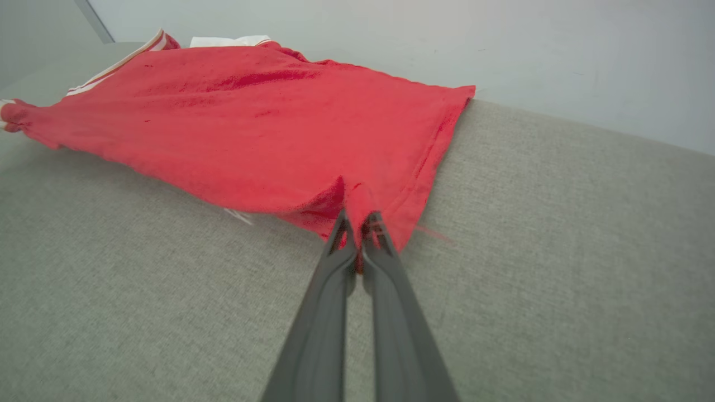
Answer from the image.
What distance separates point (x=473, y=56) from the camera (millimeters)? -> 421
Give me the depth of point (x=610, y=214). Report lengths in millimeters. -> 186
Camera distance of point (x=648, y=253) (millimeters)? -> 165
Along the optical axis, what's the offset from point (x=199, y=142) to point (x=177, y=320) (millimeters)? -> -81
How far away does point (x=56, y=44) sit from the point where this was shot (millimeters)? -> 739
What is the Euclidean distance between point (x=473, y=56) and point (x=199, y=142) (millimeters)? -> 409
